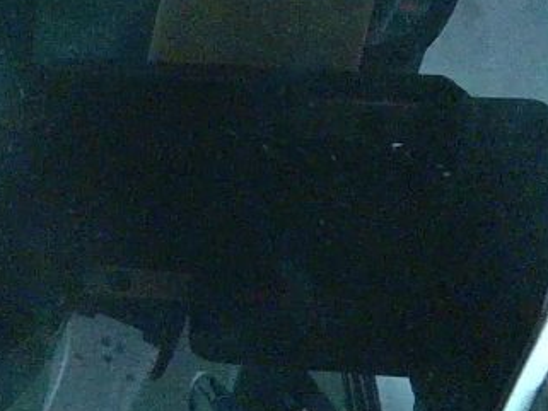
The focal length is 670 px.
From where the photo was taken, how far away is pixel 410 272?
0.087 m

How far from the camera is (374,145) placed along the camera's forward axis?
84mm

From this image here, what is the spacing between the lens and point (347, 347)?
0.298 feet

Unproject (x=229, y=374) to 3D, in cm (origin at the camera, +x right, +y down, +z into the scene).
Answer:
(-0.6, 2.3, 9.3)

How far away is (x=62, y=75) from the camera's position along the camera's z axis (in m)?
0.081

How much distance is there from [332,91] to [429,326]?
0.105ft

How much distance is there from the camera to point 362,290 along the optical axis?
89 millimetres

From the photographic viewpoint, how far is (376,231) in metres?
0.087

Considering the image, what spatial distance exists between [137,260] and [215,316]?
13mm

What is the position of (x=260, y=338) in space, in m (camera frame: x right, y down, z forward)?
(-0.002, 0.018, 0.091)

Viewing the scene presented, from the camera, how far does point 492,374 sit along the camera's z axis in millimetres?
83

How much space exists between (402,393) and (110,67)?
0.057m

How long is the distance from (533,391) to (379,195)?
2.8 centimetres

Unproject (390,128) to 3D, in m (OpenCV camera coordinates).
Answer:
(0.014, -0.010, 0.084)

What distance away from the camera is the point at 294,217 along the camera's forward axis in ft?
0.283

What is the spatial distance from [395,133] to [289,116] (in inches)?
0.52

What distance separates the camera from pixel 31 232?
0.083m
